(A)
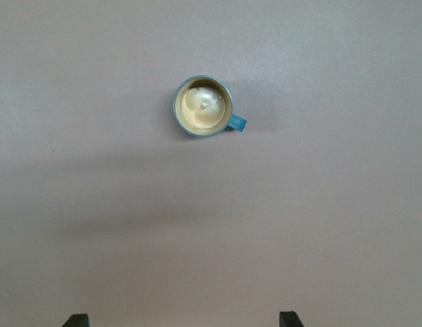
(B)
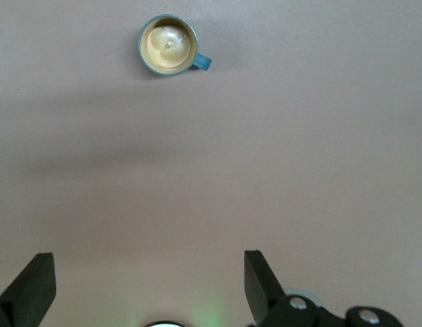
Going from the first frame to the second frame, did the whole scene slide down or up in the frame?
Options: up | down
up
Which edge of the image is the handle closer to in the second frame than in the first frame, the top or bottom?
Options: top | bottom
top
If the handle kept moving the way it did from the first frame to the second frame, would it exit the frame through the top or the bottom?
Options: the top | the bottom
the top
